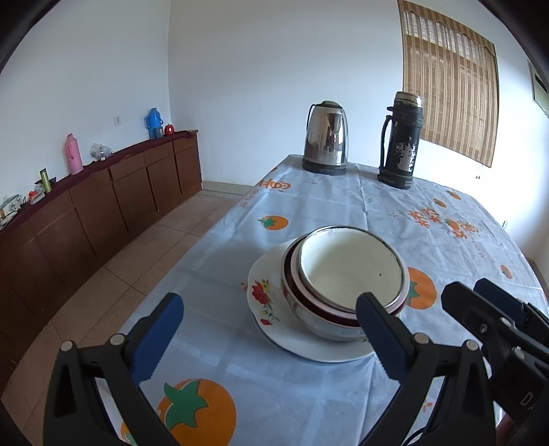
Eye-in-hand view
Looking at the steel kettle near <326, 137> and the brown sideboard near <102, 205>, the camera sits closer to the steel kettle.
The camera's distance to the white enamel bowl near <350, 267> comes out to 22.2 centimetres.
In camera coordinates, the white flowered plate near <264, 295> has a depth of 21.7 centimetres.
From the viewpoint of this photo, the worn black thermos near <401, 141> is 52.2 centimetres away.
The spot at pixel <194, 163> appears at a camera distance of 229.9 centimetres.
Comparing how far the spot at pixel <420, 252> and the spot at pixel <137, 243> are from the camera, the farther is the spot at pixel <137, 243>.
